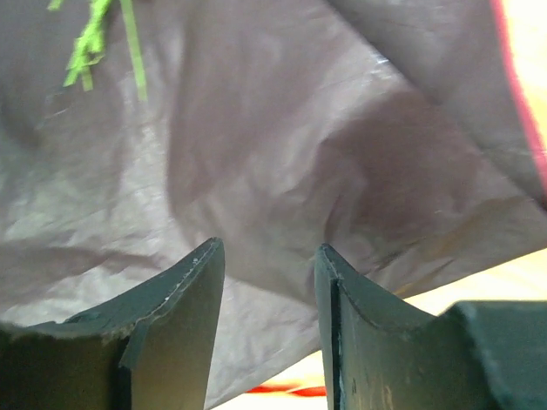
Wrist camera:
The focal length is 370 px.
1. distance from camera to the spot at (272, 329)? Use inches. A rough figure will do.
Roughly 8 in.
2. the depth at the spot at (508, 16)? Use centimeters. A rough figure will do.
Roughly 14 cm.
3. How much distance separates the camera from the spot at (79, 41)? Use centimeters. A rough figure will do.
Roughly 19 cm.
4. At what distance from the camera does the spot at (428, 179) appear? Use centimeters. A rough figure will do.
Roughly 17 cm.
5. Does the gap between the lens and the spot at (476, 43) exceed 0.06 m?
Yes.
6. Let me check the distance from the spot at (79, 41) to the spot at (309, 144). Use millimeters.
Roughly 128 mm.
